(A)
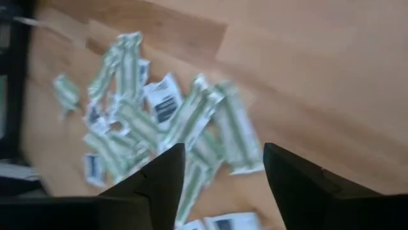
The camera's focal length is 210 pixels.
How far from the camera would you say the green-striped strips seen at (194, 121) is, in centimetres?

approx. 20.2 centimetres

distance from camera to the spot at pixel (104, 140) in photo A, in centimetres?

approx. 29.1 centimetres

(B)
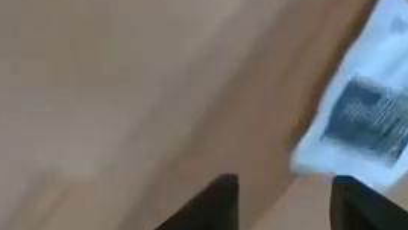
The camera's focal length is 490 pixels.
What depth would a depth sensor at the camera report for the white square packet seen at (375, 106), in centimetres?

approx. 15.0 centimetres

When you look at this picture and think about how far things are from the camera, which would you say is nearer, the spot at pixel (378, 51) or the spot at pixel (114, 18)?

the spot at pixel (114, 18)

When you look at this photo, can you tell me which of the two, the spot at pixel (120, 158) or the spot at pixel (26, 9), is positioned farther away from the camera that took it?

the spot at pixel (120, 158)

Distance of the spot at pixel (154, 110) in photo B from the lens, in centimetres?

approx. 12.6 centimetres

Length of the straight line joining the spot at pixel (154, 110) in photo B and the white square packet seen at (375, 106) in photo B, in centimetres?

approx. 7.1 centimetres

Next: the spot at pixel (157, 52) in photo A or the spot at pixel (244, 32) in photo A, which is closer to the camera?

the spot at pixel (244, 32) in photo A

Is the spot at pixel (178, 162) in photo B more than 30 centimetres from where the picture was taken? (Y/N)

N

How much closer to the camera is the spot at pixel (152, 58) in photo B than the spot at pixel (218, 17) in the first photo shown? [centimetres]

6.7 centimetres

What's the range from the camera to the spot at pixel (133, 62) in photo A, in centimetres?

approx. 24.5 centimetres

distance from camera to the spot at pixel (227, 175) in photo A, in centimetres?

approx. 19.1 centimetres

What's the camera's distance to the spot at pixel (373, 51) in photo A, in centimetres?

approx. 12.8 centimetres

